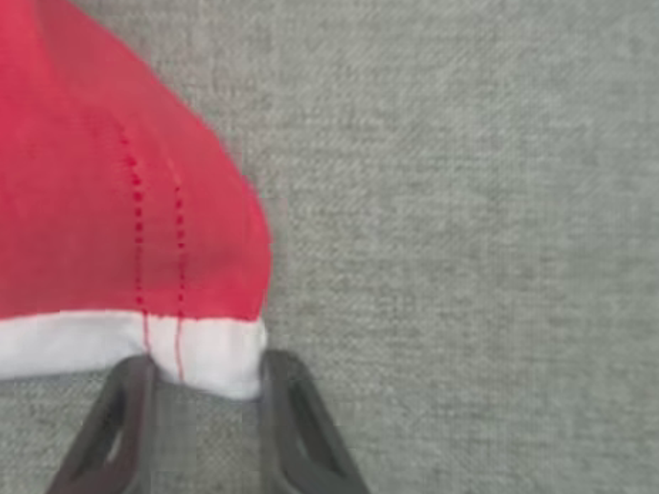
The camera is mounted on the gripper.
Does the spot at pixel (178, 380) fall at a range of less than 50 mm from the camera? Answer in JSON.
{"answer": false}
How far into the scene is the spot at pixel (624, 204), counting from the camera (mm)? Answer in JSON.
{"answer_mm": 96}
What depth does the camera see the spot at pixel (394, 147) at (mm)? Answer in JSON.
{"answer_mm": 94}
